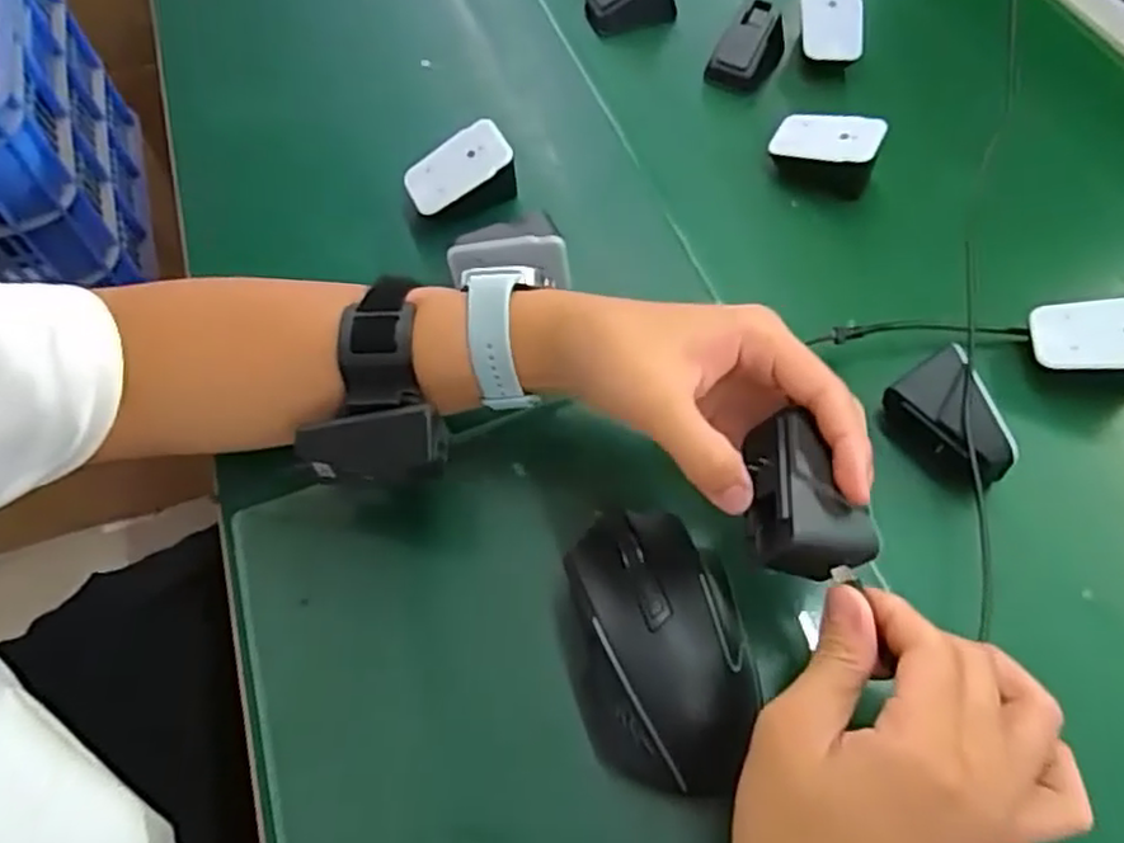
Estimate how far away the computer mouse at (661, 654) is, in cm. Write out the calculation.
Edges: (614, 511), (699, 799)
Physical span ~ 13.5 cm
Apparent span = sqrt((699 - 614)**2 + (799 - 511)**2) = 300 px
Focal length ~ 820 px
Distance = focal length * physical span / apparent span = 820 * 13.5 / 300 = 36.9 cm
